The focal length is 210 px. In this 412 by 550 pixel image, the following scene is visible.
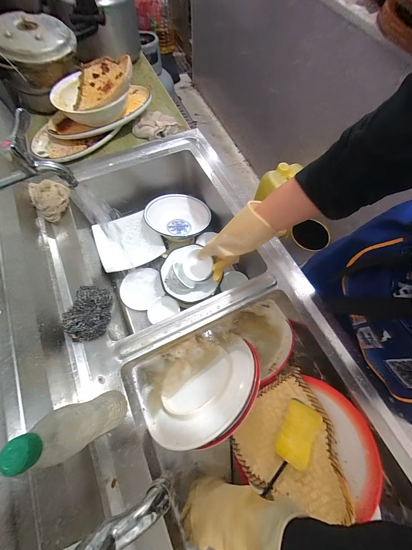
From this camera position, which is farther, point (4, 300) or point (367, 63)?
point (367, 63)

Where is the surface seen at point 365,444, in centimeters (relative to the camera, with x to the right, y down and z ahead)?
(31.7, 33.6, 42.4)

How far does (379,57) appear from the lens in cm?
84.4

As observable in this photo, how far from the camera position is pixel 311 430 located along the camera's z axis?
0.434 metres

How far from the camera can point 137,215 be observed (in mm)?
777

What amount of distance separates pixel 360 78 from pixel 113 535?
1485 mm

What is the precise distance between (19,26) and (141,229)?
750 mm

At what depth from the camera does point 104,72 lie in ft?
2.517

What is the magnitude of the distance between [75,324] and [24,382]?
0.128 metres

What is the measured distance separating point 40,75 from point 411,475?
1463mm

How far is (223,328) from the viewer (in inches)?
21.80

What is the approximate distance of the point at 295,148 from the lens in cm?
146.4

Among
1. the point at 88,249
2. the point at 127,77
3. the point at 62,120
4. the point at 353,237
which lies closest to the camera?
the point at 353,237

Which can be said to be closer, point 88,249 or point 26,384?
point 26,384

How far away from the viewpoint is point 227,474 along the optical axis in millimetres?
443

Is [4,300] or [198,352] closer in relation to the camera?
[4,300]

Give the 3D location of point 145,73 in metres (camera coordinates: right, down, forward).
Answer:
(-0.289, -0.967, 1.026)

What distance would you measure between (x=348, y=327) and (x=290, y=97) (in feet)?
4.453

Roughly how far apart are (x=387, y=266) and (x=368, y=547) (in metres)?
0.344

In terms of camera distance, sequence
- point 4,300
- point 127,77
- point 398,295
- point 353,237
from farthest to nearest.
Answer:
point 127,77, point 353,237, point 4,300, point 398,295

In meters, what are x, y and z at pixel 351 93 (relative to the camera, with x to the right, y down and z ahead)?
(0.673, -0.835, 0.984)

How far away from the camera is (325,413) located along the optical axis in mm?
441

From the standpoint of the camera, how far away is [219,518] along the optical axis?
35.0 centimetres
